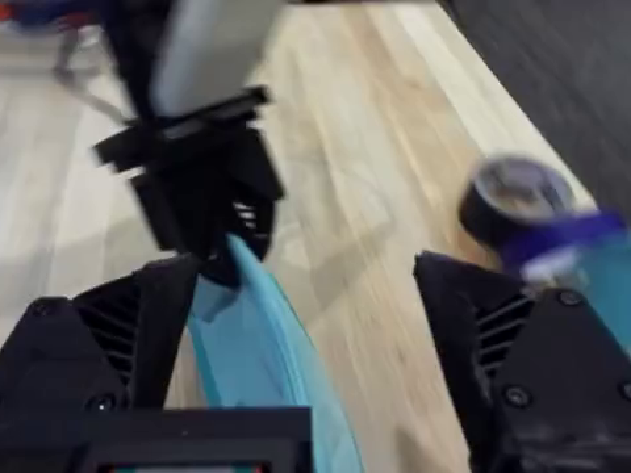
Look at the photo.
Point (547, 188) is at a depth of 477 millimeters.
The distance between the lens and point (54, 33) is 613 millimeters.
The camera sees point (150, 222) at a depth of 298 millimeters.
